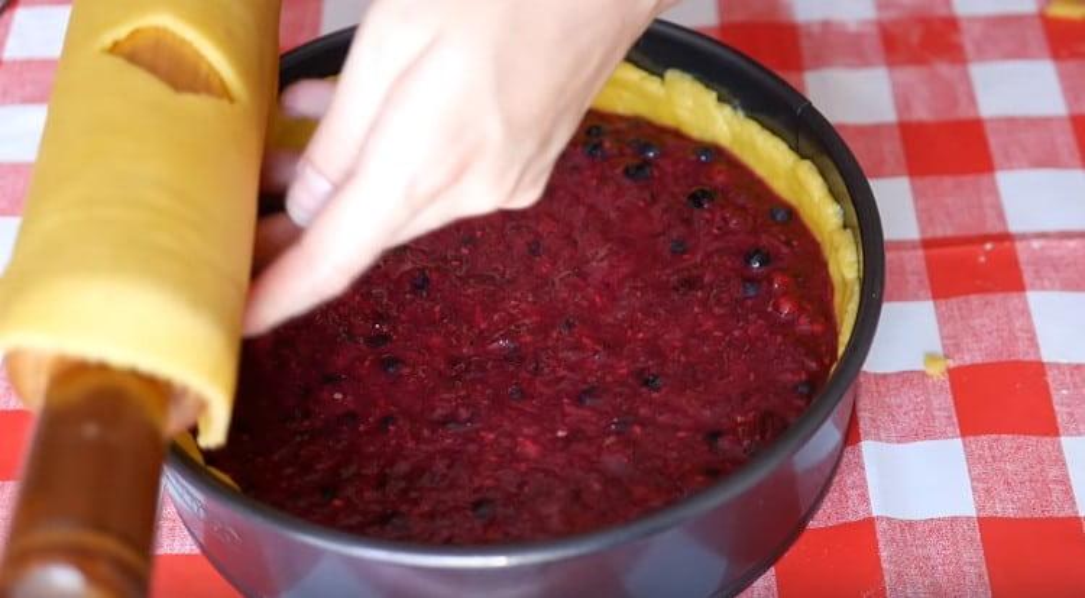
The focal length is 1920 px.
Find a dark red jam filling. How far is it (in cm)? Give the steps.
Pixel: (547, 356)
Edge pixels: (230, 474), (820, 252)
Size in pixels = sqrt((820 - 230)^2 + (474 - 252)^2) = 630 px
True size ≈ 20.5 cm
Distance from the camera = focal length * true size / size in pixels = 1920 * 20.5 / 630 = 62.5 cm
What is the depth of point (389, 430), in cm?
61.0
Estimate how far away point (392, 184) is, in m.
0.517
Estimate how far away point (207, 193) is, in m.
0.536
